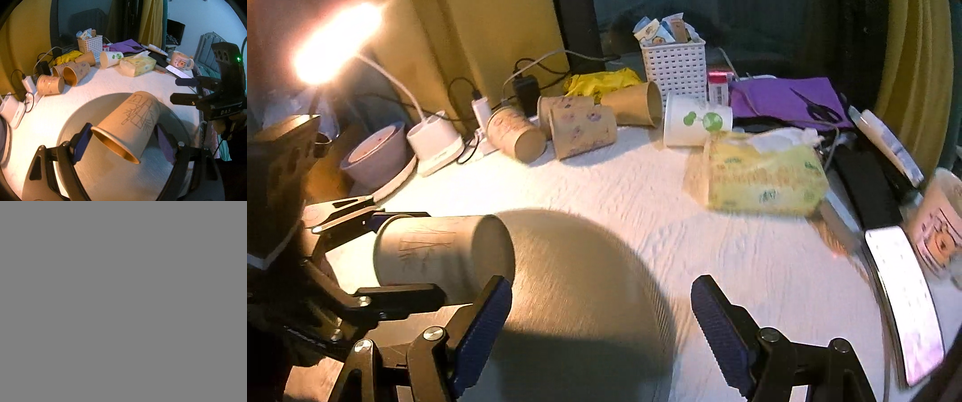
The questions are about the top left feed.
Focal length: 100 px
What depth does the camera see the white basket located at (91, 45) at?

It's about 35.6 centimeters away.

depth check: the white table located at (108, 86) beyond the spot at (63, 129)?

yep

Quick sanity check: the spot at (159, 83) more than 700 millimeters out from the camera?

nope

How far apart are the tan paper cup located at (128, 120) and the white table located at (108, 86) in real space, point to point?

Just about 21.8 centimeters.

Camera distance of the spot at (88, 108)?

It's 22.9 centimeters away.

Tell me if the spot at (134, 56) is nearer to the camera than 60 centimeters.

yep

